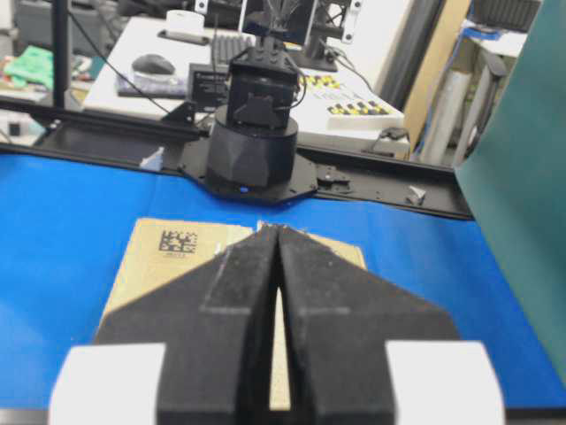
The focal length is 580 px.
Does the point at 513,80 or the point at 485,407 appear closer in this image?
the point at 485,407

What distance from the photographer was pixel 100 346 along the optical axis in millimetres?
85

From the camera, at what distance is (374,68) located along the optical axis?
214.9 cm

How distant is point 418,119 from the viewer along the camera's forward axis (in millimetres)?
2417

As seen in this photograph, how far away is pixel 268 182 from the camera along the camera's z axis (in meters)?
0.803

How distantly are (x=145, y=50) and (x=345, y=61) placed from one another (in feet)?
2.304

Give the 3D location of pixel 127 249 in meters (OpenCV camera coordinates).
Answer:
(-0.124, 0.024, 0.470)

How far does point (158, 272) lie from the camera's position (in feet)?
1.477

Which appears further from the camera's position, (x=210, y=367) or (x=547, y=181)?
(x=547, y=181)

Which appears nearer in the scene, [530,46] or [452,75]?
[530,46]

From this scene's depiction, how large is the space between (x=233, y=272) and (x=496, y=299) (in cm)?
64.2

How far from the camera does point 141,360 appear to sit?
0.269 feet

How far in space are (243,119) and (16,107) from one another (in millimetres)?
439

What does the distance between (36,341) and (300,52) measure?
1322 millimetres

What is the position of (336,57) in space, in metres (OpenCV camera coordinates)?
(0.164, -0.472, 1.662)

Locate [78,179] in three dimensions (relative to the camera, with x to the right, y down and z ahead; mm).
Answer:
(-269, -55, 766)

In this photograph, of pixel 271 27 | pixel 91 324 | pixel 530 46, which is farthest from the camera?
pixel 530 46

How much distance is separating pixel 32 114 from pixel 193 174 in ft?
1.123

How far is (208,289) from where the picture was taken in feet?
0.353

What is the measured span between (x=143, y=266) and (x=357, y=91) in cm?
108.3

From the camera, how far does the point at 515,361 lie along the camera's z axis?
23.48 inches

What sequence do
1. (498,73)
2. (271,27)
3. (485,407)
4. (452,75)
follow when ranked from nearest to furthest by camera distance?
(485,407)
(271,27)
(498,73)
(452,75)

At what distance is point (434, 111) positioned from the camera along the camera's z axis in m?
2.779
